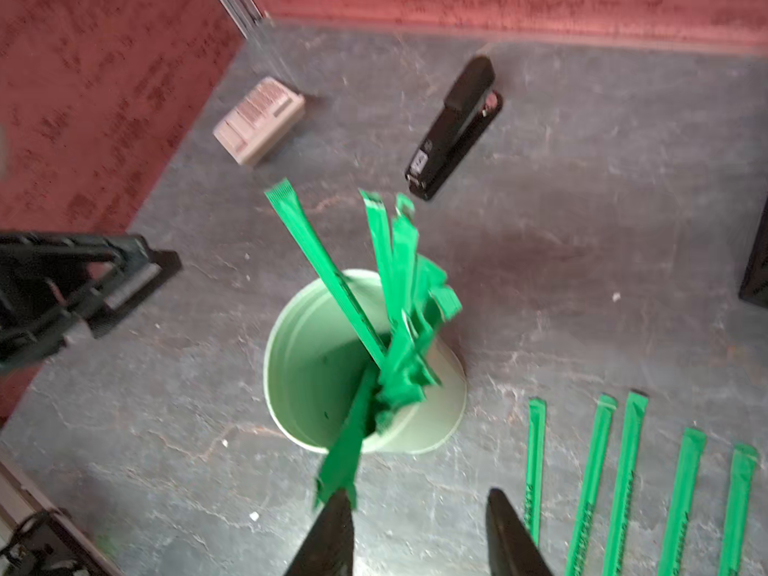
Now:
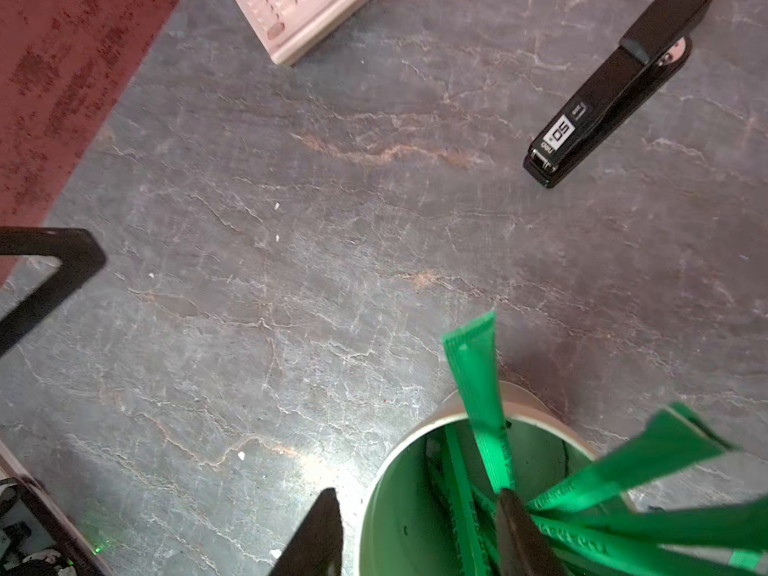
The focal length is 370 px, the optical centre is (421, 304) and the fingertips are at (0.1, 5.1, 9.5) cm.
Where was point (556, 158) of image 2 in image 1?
[424, 179]
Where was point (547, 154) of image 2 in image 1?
[416, 176]
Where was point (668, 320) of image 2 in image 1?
[520, 264]
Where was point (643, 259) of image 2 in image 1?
[496, 230]
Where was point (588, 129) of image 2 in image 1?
[440, 157]
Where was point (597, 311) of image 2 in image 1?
[471, 270]
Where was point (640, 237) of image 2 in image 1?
[492, 217]
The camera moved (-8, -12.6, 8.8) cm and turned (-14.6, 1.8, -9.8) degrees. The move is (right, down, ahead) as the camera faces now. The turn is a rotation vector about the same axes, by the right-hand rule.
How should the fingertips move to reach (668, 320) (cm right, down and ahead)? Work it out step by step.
Same point in image 1: (520, 264)
Lens distortion: small
Corrected for the turn = (520, 264) rotated by (14.6, -1.8, 9.8) degrees = (527, 183)
Shift in x = 527 − 668 = -141 px
Pixels from centre = 527 − 421 = 106 px
Depth = (focal length × move right − pixels from centre × move ahead) / shift = (370 × (-8) − 106 × 8.8) / (-141) = (-2960 − 932.8) / (-141) = -3892.8 / (-141) = 27.6 cm
Right of the camera = (x − centre x) × depth / focal length = (668 − 421) × 27.6 / 370 = 18.4 cm
Down from the camera = (y − centre y) × depth / focal length = (320 − 304) × 27.6 / 370 = 1.2 cm
Offset = (right, down, depth) − fingertips = (18.4, 1.2, 27.6) − (0.1, 5.1, 9.5) = (18.3, -3.9, 18.1) cm
If I closed now, would that point be between the fingertips? no
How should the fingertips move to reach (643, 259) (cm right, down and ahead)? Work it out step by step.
Same point in image 1: (496, 230)
Lens distortion: small
Corrected for the turn = (496, 230) rotated by (14.6, -1.8, 9.8) degrees = (511, 140)
Shift in x = 511 − 643 = -132 px
Pixels from centre = 511 − 421 = 90 px
Depth = (focal length × move right − pixels from centre × move ahead) / shift = (370 × (-8) − 90 × 8.8) / (-132) = (-2960 − 792) / (-132) = -3752 / (-132) = 28.4 cm
Right of the camera ≈ 17.0 cm
Down from the camera ≈ -3.2 cm
Offset = (right, down, depth) − fingertips = (17.0, -3.2, 28.4) − (0.1, 5.1, 9.5) = (16.9, -8.3, 18.9) cm
If I closed now, would that point be between the fingertips? no
